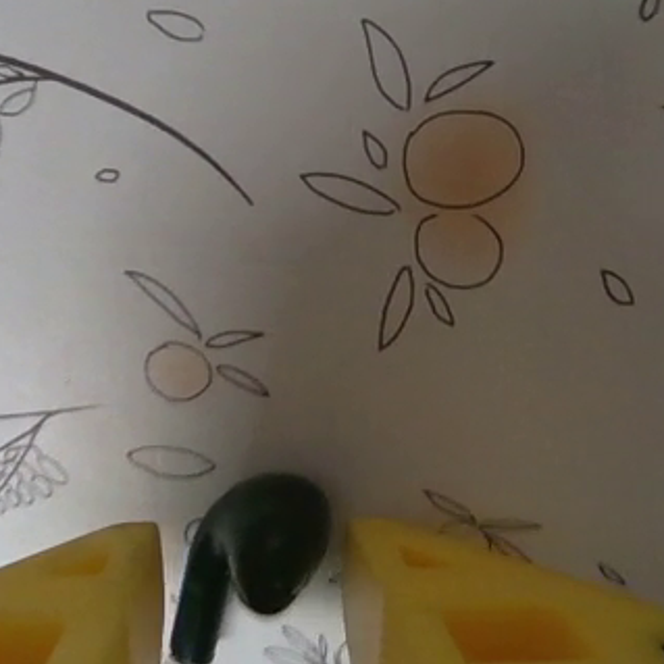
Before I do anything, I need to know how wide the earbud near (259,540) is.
About 15 millimeters.
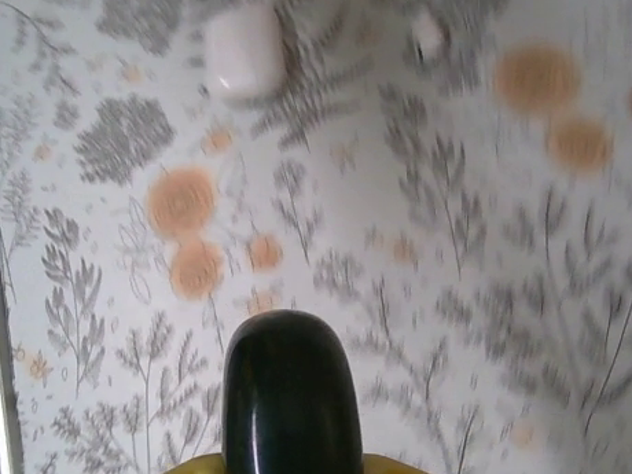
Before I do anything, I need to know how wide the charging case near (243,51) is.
About 44 millimeters.
